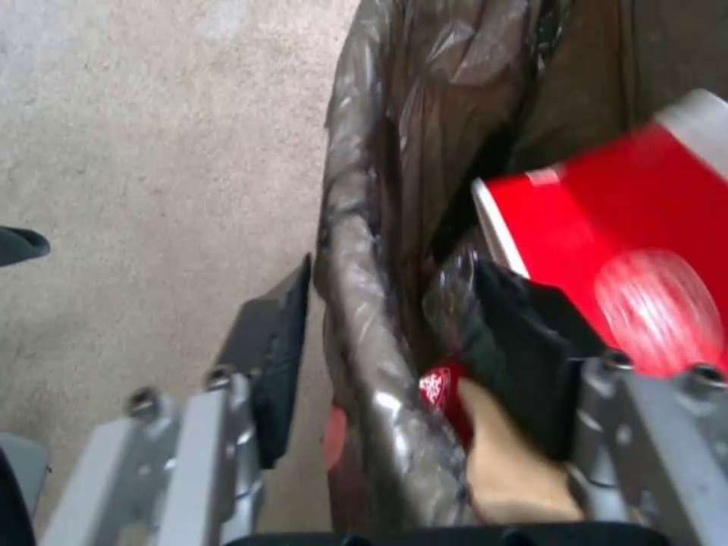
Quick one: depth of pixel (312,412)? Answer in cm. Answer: The depth is 36.6 cm.
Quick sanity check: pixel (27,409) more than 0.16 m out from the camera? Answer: yes
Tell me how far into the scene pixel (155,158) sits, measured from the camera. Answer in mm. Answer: Close to 427 mm.
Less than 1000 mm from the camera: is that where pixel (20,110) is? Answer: yes
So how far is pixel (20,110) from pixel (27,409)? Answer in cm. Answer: 28.8 cm
